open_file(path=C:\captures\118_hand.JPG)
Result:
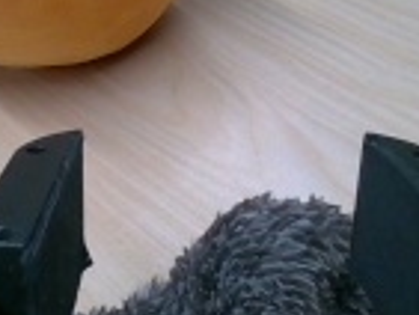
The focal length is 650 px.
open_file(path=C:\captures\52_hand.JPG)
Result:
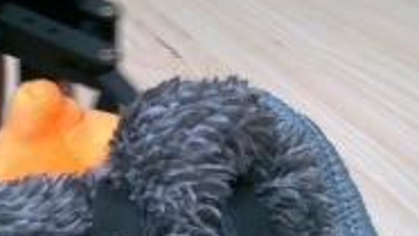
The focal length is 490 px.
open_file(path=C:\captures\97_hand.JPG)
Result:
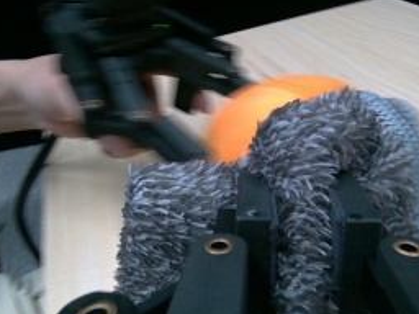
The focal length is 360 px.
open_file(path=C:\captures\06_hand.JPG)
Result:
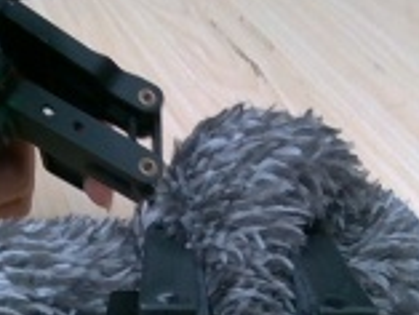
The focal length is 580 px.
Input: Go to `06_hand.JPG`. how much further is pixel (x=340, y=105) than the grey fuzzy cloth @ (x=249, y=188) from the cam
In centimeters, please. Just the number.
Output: 30.6
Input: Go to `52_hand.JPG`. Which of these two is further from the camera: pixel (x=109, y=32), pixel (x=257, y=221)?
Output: pixel (x=109, y=32)
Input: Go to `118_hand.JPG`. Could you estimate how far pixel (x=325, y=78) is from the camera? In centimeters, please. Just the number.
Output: 25.4
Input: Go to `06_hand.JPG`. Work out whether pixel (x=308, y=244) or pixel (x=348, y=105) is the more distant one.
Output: pixel (x=348, y=105)
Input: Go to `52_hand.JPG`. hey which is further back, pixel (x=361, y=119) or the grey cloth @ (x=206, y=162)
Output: pixel (x=361, y=119)
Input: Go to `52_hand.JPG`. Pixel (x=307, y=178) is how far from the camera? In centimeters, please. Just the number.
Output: 10.3
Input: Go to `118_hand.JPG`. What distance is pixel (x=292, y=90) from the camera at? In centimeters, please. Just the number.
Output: 25.0
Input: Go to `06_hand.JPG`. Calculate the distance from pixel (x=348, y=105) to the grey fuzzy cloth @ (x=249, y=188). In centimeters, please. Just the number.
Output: 32.0
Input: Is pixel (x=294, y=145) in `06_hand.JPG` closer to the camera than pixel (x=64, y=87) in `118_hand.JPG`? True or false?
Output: True
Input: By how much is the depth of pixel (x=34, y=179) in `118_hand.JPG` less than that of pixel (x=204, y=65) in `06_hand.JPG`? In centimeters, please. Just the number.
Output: 34.8
